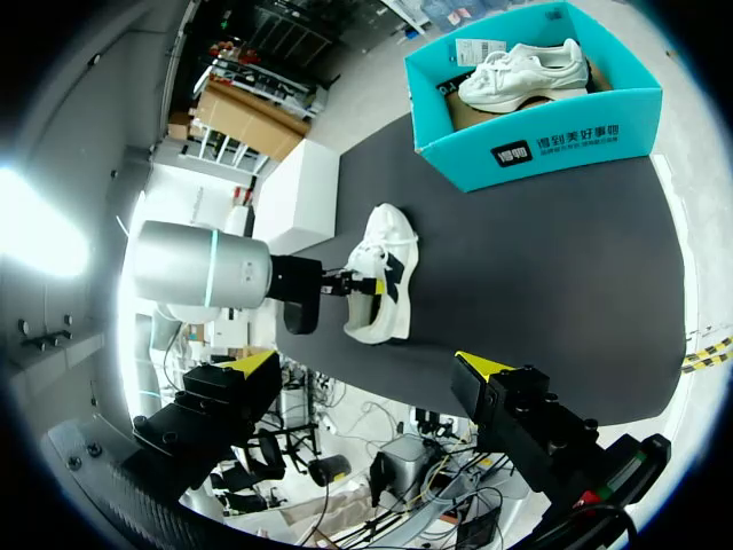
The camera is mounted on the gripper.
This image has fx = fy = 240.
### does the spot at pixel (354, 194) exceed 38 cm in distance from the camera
Yes.

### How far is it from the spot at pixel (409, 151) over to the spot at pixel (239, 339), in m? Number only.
3.775

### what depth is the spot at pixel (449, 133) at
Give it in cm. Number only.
40.3

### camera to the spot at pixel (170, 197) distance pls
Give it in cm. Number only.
338.6

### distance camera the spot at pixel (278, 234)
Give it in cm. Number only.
67.6

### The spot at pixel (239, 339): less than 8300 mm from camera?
Yes.

